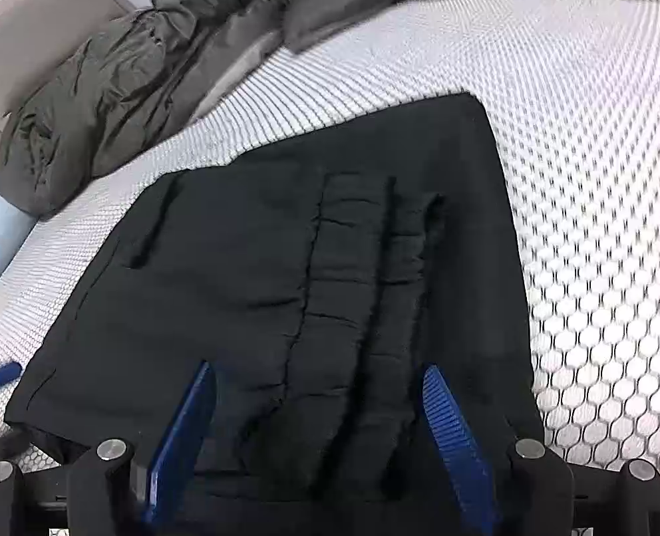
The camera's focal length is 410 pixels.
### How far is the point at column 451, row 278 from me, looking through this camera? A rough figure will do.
The range from the camera to the point at column 451, row 278 is 0.17 m.

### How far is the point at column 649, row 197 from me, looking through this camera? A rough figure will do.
The range from the camera to the point at column 649, row 197 is 0.15 m.

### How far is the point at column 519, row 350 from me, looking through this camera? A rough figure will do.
The range from the camera to the point at column 519, row 350 is 0.14 m.

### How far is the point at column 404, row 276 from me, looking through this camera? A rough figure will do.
The range from the camera to the point at column 404, row 276 is 0.17 m.

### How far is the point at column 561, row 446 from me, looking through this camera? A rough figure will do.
The range from the camera to the point at column 561, row 446 is 0.12 m.

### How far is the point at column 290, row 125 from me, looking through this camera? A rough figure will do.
The range from the camera to the point at column 290, row 125 is 0.39 m.

